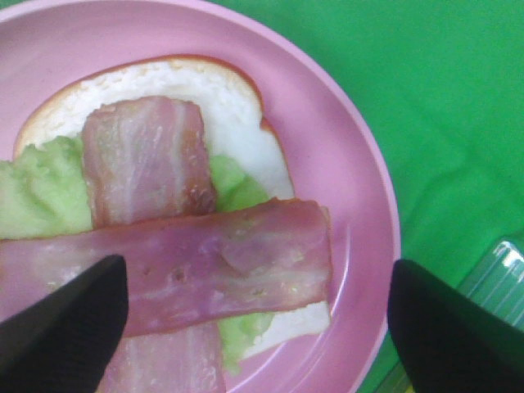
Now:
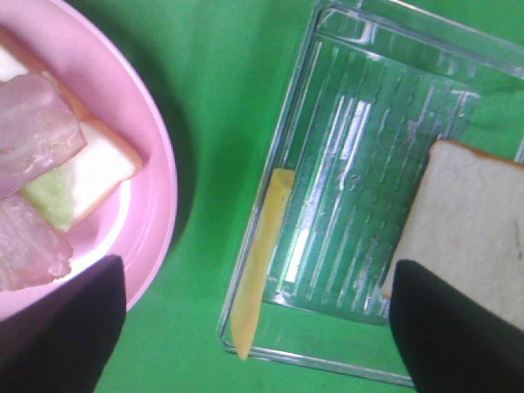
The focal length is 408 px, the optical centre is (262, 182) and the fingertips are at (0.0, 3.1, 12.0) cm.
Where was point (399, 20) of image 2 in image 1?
out of view
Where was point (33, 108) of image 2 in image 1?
[295, 241]
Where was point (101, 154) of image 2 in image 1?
[316, 312]
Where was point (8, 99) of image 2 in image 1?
[275, 221]
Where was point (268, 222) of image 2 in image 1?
out of view
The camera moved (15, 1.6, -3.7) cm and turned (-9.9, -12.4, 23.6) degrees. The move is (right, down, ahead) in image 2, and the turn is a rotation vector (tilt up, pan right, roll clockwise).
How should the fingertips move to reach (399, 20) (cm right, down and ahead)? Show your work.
In image 1: out of view, so can't triangulate
Depth by eye ≈ 22.9 cm
Right of the camera ≈ 7.6 cm
Down from the camera ≈ -8.9 cm
From the fingertips = (right, down, depth) − fingertips = (7.6, -8.9, 22.9) − (0.0, 3.1, 12.0) = (7.6, -12.0, 10.9) cm
Would the fingertips close on that exact spot? no
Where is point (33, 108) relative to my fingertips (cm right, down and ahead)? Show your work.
In image 1: (295, 241)
Lens distortion: small
Without the rotation = (295, 241) rotated by (9.9, 12.4, -23.6) degrees = (392, 136)
Disparity in x = 392 − 33 = 359 px
Pixels from centre = 392 − 262 = 130 px
Depth = (focal length × move right − pixels from centre × move ahead) ÷ disparity = (408 × 15 − 130 × (-3.7)) ÷ 359 = (6120 − (-481)) ÷ 359 = 6601 ÷ 359 = 18.4 cm
Right of the camera ≈ -10.1 cm
Down from the camera ≈ -3.3 cm
From the fingertips = (right, down, depth) − fingertips = (-10.1, -3.3, 18.4) − (0.0, 3.1, 12.0) = (-10.1, -6.4, 6.4) cm
Would the fingertips close on that exact spot? no
